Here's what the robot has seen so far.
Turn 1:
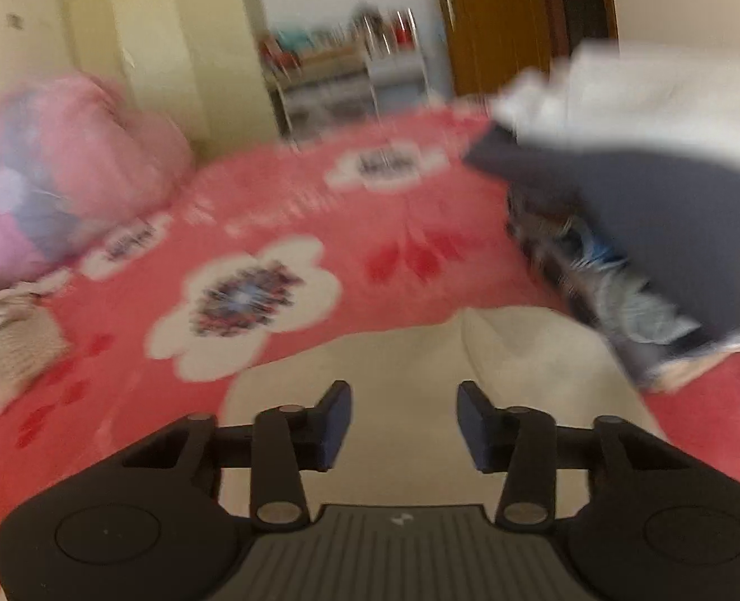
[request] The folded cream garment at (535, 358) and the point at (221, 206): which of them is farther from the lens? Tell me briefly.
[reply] The point at (221, 206) is farther.
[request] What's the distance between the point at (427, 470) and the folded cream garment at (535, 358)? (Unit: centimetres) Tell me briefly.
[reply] Close to 9.3cm.
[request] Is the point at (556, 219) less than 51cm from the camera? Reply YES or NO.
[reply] YES.
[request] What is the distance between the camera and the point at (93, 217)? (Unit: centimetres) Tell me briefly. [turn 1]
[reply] The camera is 78.2cm from the point at (93, 217).
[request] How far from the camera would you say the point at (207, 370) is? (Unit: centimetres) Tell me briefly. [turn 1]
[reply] About 36.5cm from the camera.
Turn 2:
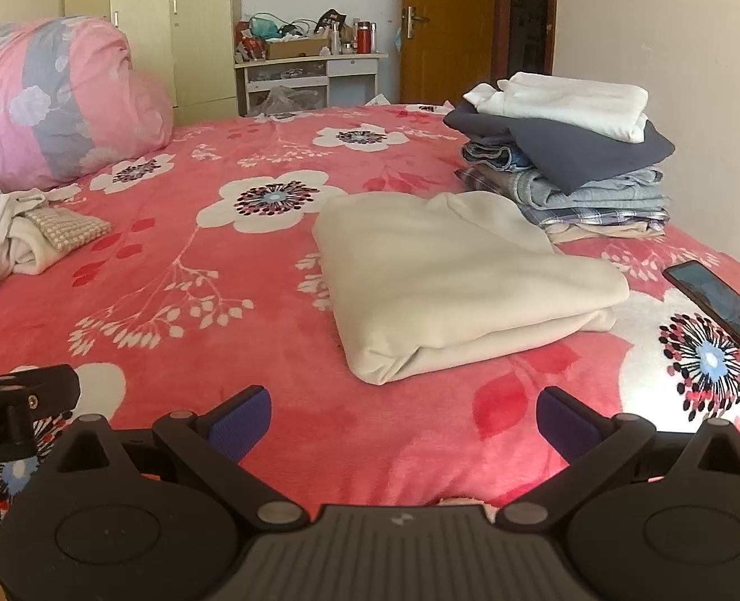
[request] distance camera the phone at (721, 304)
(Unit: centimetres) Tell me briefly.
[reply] 34.4cm, roughly.
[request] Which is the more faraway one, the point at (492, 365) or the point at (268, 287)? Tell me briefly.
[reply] Looks like the point at (268, 287).
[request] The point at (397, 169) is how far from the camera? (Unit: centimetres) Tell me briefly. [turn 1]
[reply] Approximately 70.5cm.
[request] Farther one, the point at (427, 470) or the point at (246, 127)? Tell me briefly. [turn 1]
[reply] I think the point at (246, 127).
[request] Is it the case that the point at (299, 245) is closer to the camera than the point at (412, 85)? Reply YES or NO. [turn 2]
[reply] YES.
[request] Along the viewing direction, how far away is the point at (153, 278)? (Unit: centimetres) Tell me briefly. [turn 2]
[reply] That's 44.9cm.
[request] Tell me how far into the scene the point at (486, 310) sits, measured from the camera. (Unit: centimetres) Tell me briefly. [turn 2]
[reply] Approximately 29.0cm.
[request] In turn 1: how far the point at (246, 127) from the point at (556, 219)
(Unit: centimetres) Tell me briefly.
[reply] Estimated: 204.3cm.
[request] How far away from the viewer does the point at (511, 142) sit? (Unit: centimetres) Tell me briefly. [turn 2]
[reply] Looks like 46.1cm.
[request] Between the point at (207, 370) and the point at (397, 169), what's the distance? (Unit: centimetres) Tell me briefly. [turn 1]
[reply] approx 49.1cm
